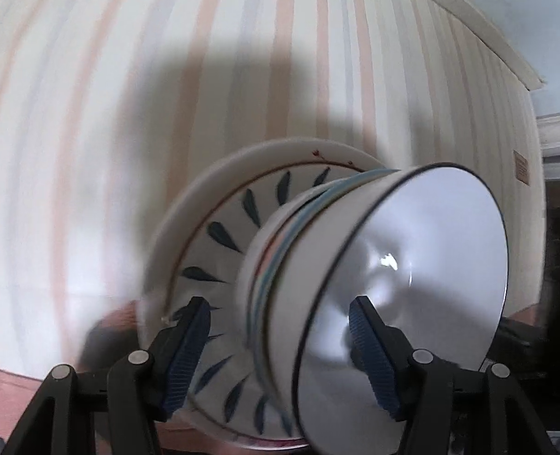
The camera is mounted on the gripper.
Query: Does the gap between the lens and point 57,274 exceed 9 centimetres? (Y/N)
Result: Y
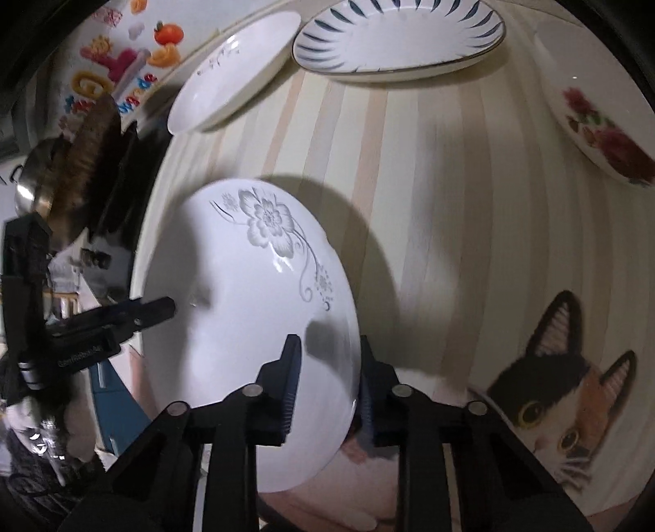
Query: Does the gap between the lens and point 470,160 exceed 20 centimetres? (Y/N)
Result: N
